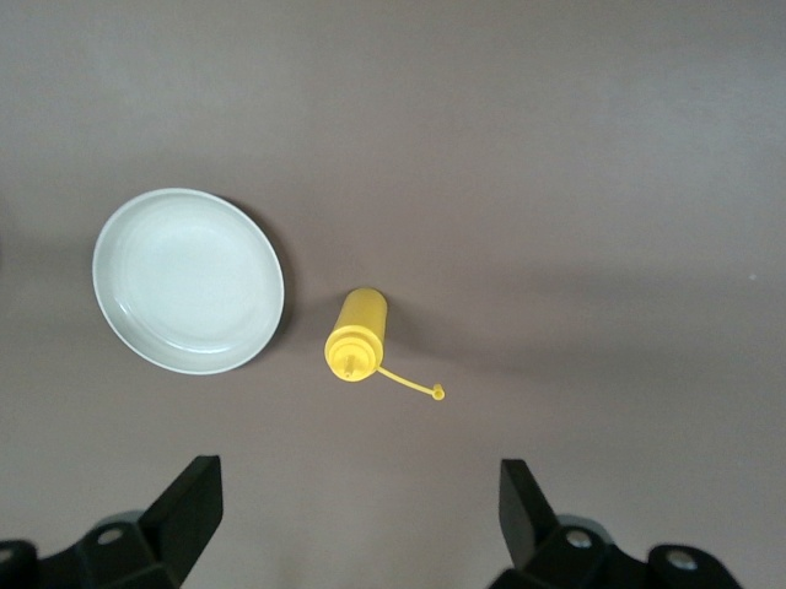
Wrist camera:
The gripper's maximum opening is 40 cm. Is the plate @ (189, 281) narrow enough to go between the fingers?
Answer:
Yes
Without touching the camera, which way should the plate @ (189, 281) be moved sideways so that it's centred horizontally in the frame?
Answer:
Right
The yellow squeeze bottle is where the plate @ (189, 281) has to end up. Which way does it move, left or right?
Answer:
Right
